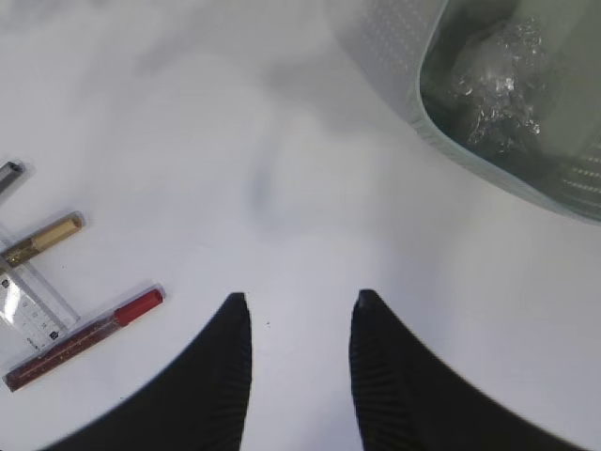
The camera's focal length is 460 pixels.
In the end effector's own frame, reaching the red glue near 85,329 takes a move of 0.151 m left, 0.147 m down and 0.175 m forward.
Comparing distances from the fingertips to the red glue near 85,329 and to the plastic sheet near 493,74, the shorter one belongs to the plastic sheet.
